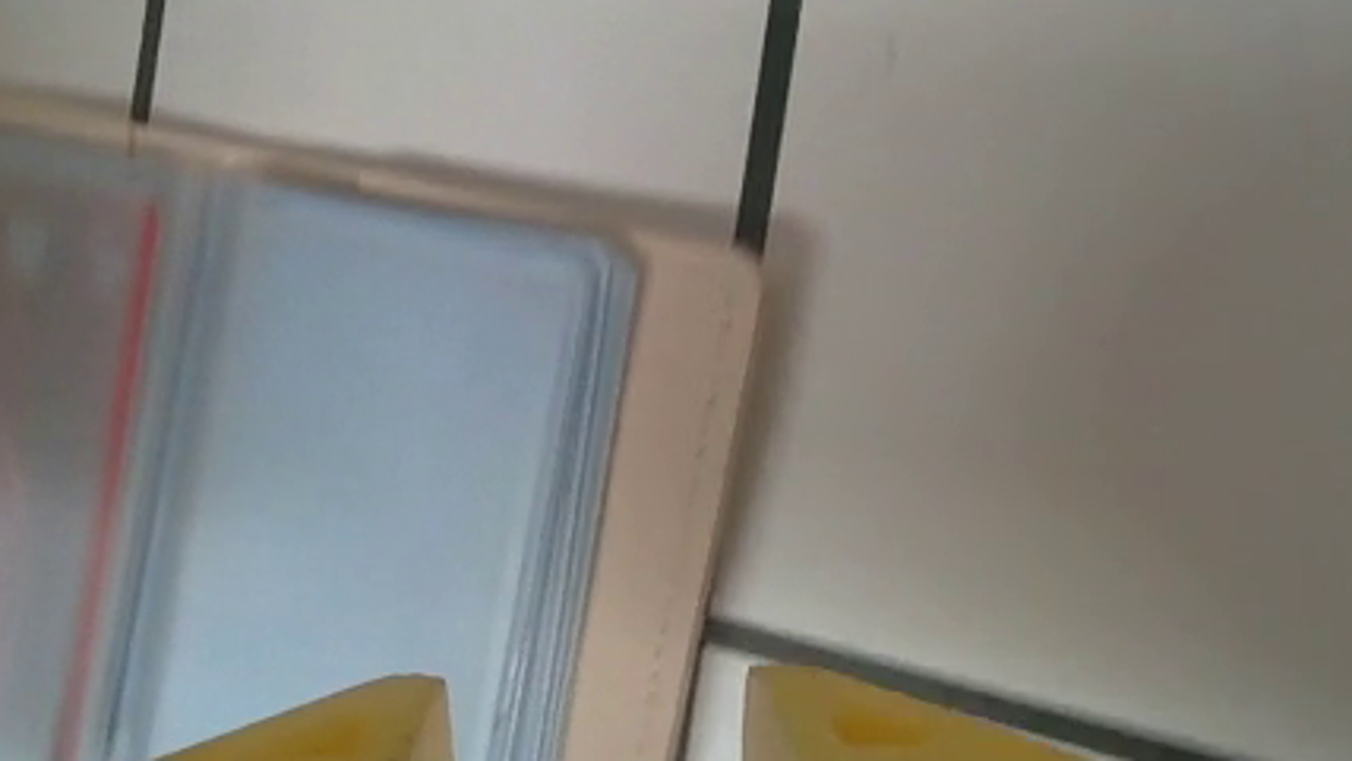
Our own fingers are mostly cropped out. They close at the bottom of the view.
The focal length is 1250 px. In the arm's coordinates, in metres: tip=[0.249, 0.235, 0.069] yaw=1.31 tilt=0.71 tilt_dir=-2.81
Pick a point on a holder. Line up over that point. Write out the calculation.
Holder: at (683, 516)
Going straight down, the gripper lands at: (807, 619)
Offset right in the picture ~ -0.012 m
Offset up in the picture ~ 0.011 m
Picture right, in the arm's axes = (cos(yaw), sin(yaw)) = (cos(1.31), sin(1.31)) = (0.258, 0.966)
Picture up, in the arm's axes = (-sin(yaw), cos(yaw)) = (-0.966, 0.258)
Move = offset right * picture right + offset up * picture up = -0.012 * (0.258, 0.966) + 0.011 * (-0.966, 0.258) = (-0.014, -0.009) m
Goal = tip + move = (0.249, 0.235) + (-0.014, -0.009) = (0.235, 0.226) m
Distance to move = sqrt((-0.014)**2 + (-0.009)**2) = 0.017 m
Lined up to begin with (within 0.02 m)? 0.017 < 0.02, so yes
